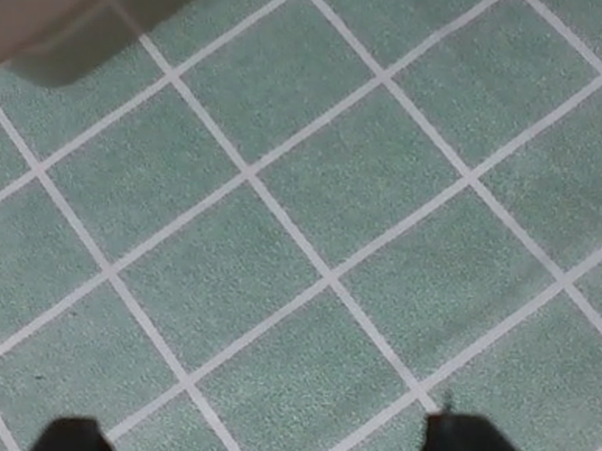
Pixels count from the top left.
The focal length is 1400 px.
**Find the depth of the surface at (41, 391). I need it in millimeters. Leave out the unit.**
383

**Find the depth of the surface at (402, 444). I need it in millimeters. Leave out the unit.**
368

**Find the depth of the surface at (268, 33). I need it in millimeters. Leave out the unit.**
413

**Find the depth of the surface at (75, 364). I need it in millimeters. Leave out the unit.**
385

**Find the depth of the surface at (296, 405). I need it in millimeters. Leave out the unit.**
374

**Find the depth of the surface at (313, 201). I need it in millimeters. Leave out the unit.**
393

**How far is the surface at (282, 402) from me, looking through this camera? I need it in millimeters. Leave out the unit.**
375

